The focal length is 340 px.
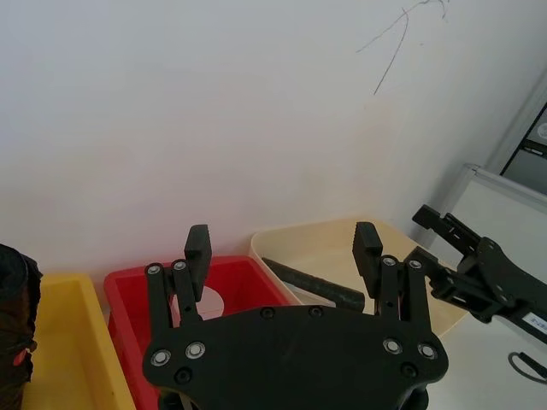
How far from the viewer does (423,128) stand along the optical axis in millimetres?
675

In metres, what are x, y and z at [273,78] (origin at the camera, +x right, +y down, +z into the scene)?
(0.000, -0.140, 0.368)

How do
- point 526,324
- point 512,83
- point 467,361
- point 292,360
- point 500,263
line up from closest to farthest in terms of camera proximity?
point 292,360, point 526,324, point 500,263, point 467,361, point 512,83

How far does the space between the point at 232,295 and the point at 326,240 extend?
0.846 ft

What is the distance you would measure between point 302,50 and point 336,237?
396 mm

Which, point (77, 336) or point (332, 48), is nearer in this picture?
point (77, 336)

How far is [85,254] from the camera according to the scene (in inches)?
12.79

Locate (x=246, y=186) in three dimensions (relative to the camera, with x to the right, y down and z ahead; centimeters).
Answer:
(-3.4, -2.5, 43.2)

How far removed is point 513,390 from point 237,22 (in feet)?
2.53

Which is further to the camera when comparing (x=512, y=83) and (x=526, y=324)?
(x=512, y=83)

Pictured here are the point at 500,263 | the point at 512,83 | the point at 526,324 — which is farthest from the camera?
the point at 512,83

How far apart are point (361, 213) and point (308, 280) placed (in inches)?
10.75

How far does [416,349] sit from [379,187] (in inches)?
24.72

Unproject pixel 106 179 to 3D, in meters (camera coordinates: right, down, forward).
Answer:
(-0.150, -0.024, 0.302)

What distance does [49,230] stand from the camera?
0.29 meters

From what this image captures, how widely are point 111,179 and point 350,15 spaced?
319mm

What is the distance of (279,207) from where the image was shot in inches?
19.80

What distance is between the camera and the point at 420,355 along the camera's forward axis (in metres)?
0.10

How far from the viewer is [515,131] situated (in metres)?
1.10

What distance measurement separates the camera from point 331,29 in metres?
0.38

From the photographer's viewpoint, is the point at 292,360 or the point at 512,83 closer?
the point at 292,360

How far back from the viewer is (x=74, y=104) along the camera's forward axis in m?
0.26

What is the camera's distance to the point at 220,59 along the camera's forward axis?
0.32m
